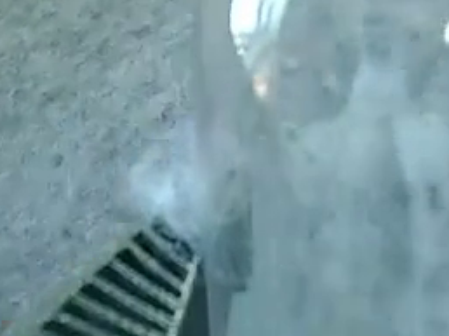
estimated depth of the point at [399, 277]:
11.7 centimeters.
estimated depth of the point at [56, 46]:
30.4 centimeters.
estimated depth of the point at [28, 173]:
27.7 centimeters.
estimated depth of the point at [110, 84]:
28.2 centimeters.
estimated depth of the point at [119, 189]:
25.8 centimeters.
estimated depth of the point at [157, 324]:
10.3 centimeters.
